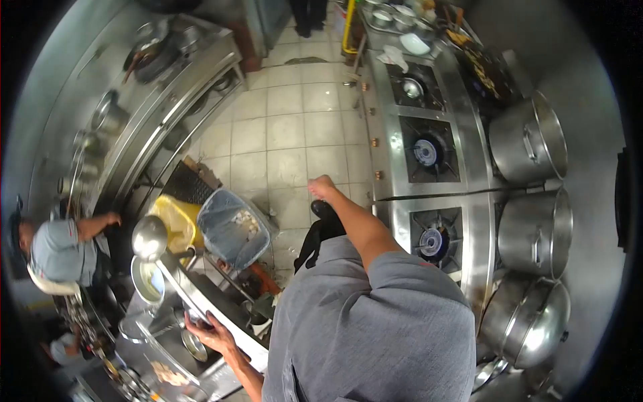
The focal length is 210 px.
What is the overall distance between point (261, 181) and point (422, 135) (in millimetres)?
1159

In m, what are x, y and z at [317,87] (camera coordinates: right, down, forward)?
(0.002, -0.975, 1.607)

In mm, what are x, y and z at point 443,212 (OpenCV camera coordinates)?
(552, 56, 781)

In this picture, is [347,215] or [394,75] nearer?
[347,215]

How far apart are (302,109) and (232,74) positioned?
69.7cm

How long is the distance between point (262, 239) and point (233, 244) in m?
0.21

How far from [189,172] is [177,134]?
0.35m

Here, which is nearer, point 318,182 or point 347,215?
point 347,215

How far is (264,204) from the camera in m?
1.46

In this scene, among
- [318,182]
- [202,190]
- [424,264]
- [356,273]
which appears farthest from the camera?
[202,190]

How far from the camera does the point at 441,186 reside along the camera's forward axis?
0.82 metres

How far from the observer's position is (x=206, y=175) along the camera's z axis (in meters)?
1.52

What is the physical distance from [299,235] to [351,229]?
1053 millimetres

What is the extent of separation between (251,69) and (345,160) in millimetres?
1193

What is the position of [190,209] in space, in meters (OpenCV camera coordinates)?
(-1.059, 0.078, 1.483)

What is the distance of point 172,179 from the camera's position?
58.62 inches

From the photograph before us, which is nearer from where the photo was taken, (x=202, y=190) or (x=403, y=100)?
(x=403, y=100)

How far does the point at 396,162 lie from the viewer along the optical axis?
31.30 inches

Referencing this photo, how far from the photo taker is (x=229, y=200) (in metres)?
1.15

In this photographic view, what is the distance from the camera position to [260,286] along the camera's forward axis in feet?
4.56

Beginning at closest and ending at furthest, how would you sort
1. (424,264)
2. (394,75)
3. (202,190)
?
(424,264), (394,75), (202,190)

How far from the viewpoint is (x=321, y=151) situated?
1.54 m

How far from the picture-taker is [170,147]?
137.7 centimetres
